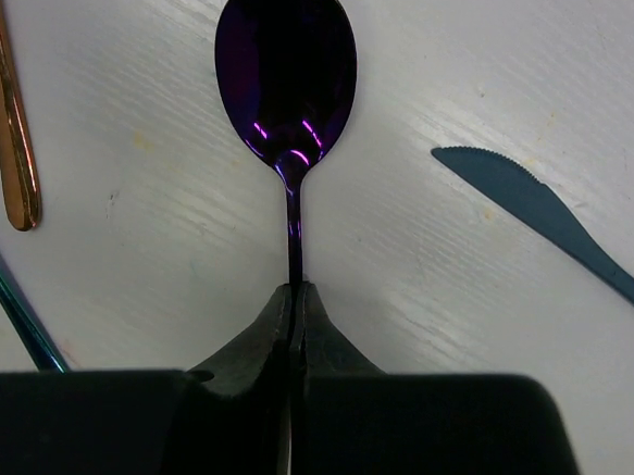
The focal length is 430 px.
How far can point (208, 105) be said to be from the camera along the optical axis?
0.134 meters

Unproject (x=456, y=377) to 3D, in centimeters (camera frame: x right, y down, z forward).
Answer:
(1.1, 1.1, 3.4)

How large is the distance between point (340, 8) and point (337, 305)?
9.3cm

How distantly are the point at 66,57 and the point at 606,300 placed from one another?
7.72 inches

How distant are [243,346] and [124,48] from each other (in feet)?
0.326

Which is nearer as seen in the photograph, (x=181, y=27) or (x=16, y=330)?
(x=181, y=27)

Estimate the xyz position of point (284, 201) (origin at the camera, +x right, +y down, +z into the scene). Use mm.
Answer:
(-11, -12, 142)

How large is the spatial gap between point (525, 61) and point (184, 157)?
0.362 feet

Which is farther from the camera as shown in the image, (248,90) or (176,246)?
(176,246)

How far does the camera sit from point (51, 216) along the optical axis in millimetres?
143

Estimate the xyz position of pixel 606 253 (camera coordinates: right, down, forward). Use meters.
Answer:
(0.099, 0.006, 0.146)

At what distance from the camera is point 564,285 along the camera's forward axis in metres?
0.149

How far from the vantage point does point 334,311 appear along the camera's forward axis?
15.2 centimetres

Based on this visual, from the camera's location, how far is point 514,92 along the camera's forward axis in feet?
0.437

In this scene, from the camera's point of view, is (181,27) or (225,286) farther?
(225,286)

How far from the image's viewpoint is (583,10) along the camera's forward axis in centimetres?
12.7

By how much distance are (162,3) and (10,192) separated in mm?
79

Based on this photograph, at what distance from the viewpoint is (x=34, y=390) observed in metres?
0.033

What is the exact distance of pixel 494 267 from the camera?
14.8 centimetres

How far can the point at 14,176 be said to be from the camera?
0.454 feet

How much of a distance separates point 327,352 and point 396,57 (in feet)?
0.302
